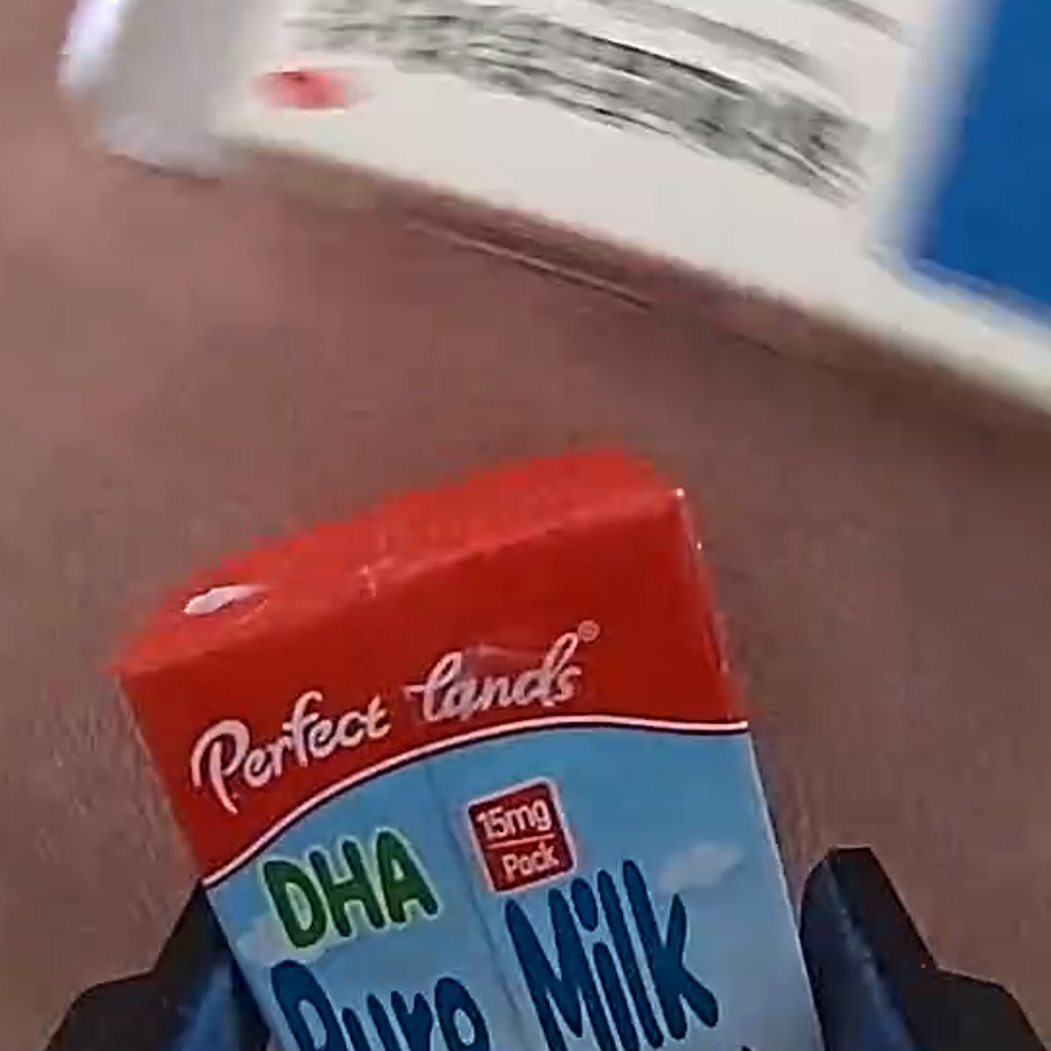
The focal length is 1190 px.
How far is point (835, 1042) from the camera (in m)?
0.10
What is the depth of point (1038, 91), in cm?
11.5
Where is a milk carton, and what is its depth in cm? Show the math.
Position in the image: (450, 748)
Edge pixels: (251, 989), (773, 843)
Size in pixels = √((773 - 251)² + (989 - 843)²) = 542 px
Actual size ≈ 4.7 cm
Depth = focal length × actual size / size in pixels = 1190 × 4.7 / 542 = 10.3 cm
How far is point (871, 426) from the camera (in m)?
0.13
